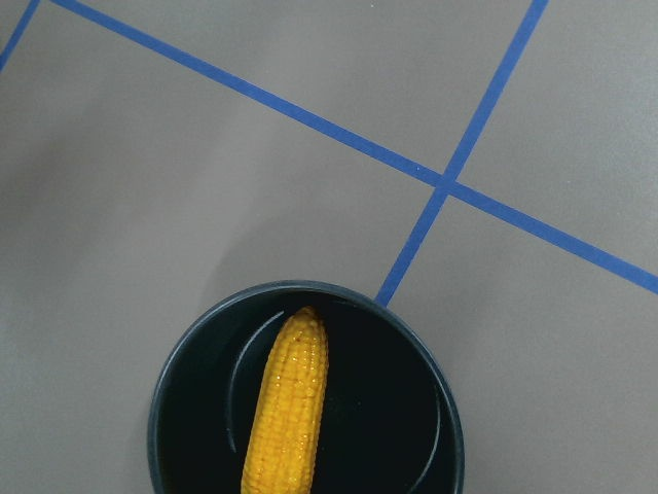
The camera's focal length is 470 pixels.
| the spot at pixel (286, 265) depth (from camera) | 35.1 cm |
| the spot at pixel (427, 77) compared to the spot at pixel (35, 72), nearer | The spot at pixel (427, 77) |
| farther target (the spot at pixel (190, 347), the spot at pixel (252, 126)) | The spot at pixel (252, 126) |
